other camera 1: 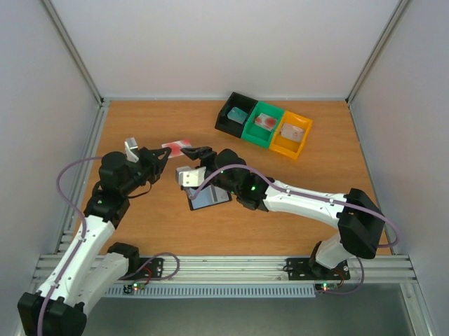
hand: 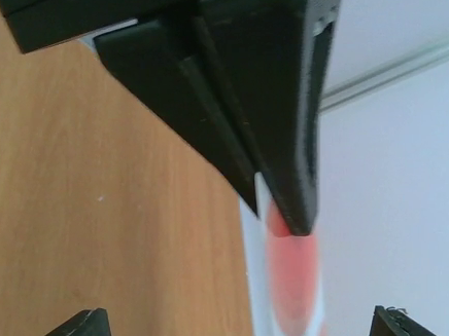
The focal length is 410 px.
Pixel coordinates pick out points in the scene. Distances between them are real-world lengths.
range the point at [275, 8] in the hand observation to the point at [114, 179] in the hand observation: 42.4 cm
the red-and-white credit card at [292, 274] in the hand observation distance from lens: 12.4 cm
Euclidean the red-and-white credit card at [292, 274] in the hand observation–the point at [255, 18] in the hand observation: 7.9 cm
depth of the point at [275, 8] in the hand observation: 7.2 cm
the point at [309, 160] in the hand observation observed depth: 10.8 cm
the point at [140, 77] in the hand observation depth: 9.1 cm
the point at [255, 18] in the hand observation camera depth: 7.4 cm
